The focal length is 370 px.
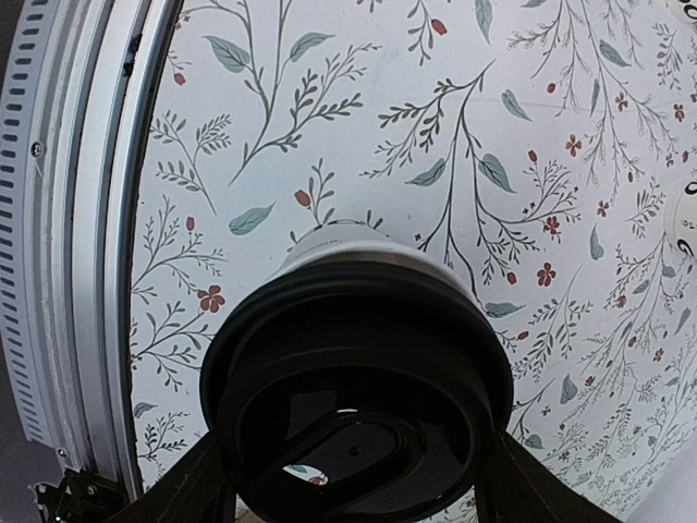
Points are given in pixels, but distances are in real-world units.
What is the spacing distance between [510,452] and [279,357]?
0.186 feet

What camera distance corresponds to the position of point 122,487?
270 millimetres

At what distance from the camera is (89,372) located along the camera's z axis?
0.23 m

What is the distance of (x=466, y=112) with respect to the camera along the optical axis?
204 millimetres

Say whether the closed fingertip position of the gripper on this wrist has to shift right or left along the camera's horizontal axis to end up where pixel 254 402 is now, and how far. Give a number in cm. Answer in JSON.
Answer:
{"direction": "left", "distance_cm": 2.4}

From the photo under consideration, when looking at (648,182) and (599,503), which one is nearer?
(648,182)

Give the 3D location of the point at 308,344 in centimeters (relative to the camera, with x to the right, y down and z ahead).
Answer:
(-0.9, 1.8, 7.6)

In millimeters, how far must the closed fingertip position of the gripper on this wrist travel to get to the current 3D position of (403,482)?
17

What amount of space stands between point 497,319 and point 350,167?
145mm

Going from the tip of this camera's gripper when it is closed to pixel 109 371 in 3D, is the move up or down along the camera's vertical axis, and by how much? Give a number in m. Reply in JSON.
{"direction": "down", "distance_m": 0.032}

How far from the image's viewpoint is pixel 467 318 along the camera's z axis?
8.7cm

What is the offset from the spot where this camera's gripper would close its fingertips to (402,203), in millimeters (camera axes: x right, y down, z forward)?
(30, -85, 123)

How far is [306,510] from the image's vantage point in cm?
9.4

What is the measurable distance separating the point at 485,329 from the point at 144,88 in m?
0.22

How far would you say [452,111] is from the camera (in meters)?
0.20

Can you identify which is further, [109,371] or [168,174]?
[109,371]

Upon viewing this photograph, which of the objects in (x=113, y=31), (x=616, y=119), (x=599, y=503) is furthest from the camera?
(x=599, y=503)

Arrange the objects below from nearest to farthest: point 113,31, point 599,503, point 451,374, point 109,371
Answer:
point 451,374, point 113,31, point 109,371, point 599,503

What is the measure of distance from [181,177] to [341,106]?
10.2 cm

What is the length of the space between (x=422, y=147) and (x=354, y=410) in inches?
6.54

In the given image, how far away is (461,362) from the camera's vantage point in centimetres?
8.2

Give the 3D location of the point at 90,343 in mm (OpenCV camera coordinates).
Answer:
(-192, 63, 223)

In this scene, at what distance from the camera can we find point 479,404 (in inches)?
3.07

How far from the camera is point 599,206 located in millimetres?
228

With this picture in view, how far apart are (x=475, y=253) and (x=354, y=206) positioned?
84 millimetres

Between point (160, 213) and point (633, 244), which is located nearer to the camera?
point (160, 213)

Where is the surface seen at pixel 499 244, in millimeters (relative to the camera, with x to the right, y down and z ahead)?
(97, -9, 229)
